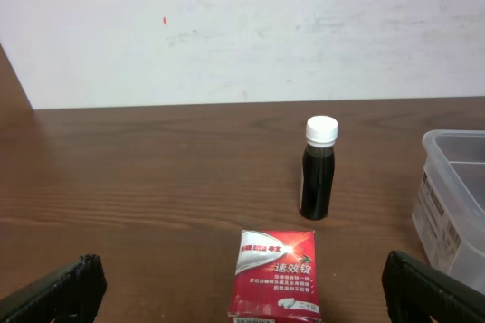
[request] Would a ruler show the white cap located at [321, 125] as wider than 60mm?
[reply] no
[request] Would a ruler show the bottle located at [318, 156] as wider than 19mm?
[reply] yes
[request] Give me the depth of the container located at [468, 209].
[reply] 206mm
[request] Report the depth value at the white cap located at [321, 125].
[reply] 274mm
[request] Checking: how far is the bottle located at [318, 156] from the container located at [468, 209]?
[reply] 124mm
